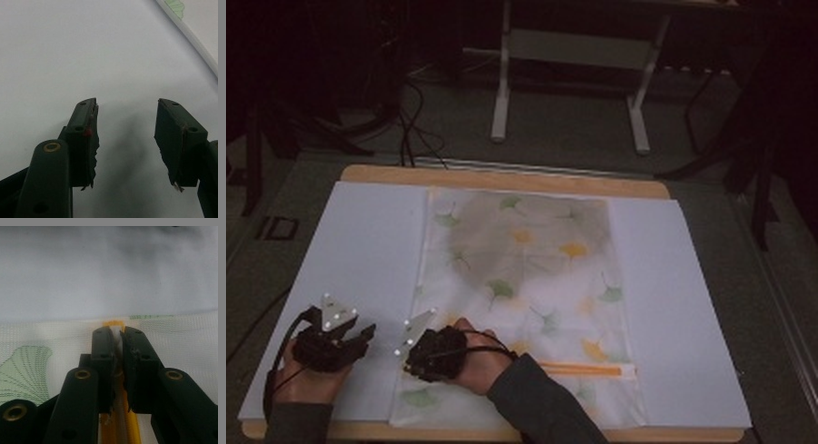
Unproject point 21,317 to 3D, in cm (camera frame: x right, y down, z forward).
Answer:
(-5.5, -1.1, 12.0)

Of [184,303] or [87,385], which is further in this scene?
[184,303]

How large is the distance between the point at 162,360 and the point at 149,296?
0.150 ft

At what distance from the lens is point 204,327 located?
0.413 feet

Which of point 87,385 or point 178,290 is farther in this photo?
point 178,290

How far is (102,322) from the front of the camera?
0.114 meters

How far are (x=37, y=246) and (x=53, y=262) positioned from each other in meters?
0.019

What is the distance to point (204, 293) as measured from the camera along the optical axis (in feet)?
0.436

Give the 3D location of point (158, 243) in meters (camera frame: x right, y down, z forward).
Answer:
(0.035, -0.066, 0.144)

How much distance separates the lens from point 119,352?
98 millimetres

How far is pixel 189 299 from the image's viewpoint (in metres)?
0.131

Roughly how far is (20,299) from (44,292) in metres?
0.016

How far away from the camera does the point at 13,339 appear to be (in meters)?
0.114

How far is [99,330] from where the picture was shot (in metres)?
0.096

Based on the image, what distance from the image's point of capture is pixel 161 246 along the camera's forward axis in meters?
0.143

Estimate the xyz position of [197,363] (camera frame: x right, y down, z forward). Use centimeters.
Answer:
(5.2, 1.7, 11.9)

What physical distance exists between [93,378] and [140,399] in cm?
2.2

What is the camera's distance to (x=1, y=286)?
0.125m

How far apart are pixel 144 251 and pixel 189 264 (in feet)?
0.105

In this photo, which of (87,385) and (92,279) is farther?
(92,279)

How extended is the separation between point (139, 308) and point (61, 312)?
0.162ft
